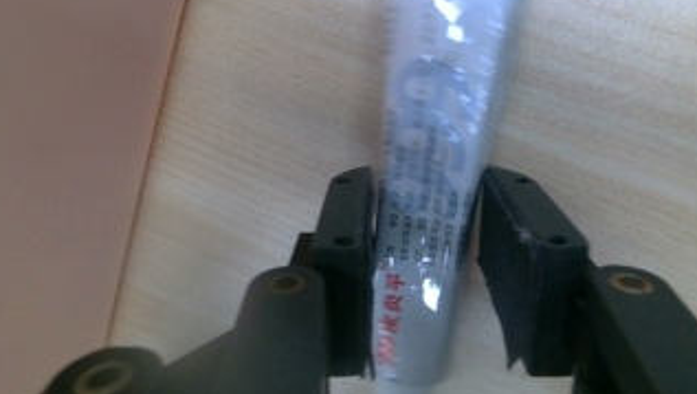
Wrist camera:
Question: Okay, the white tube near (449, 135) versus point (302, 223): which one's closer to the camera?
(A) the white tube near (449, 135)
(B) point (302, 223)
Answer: A

